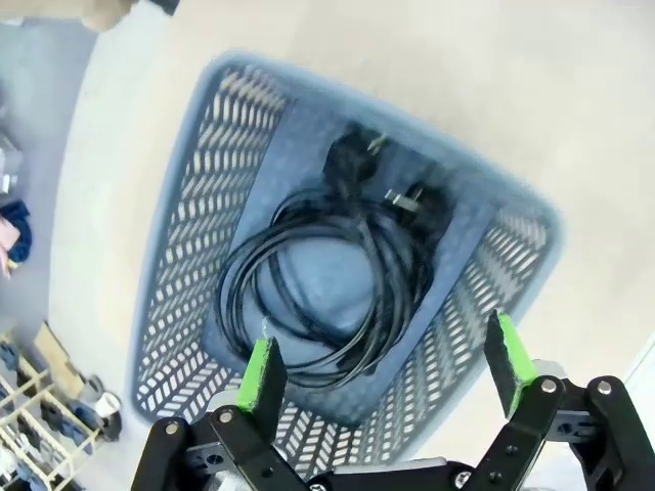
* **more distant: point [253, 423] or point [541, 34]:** point [541, 34]
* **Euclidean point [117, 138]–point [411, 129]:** 158 cm
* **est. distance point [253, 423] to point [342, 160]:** 21 cm
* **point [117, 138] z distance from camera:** 136 cm
